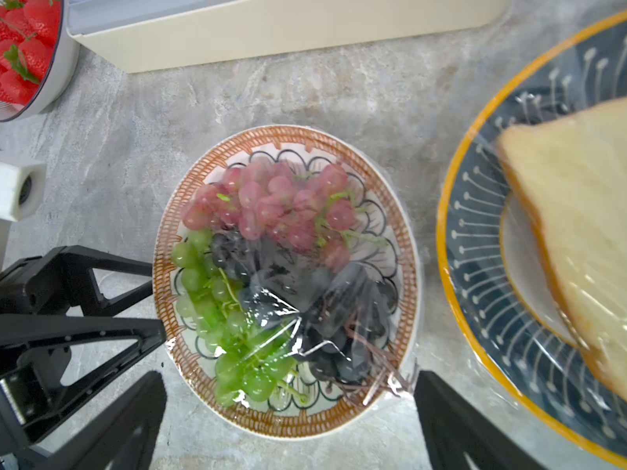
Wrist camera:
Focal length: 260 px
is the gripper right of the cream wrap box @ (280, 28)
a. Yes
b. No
a.
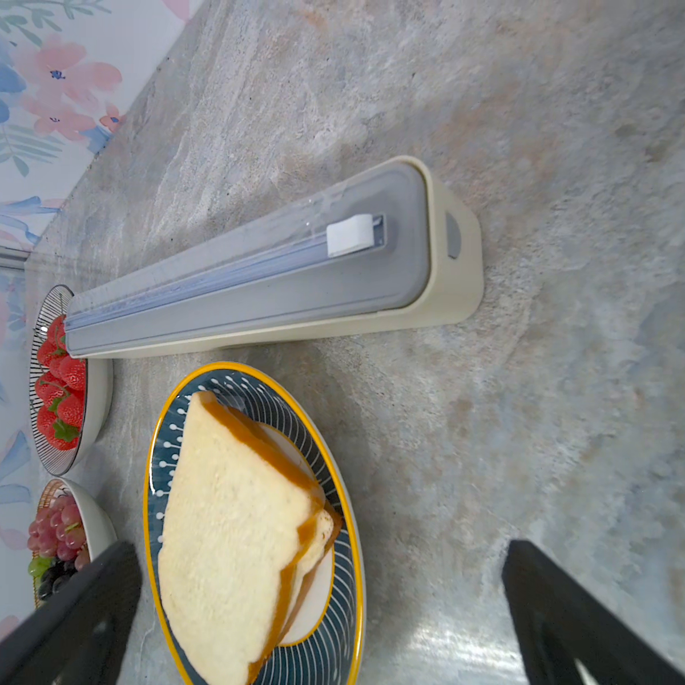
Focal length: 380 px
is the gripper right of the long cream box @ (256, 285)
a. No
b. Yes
b.
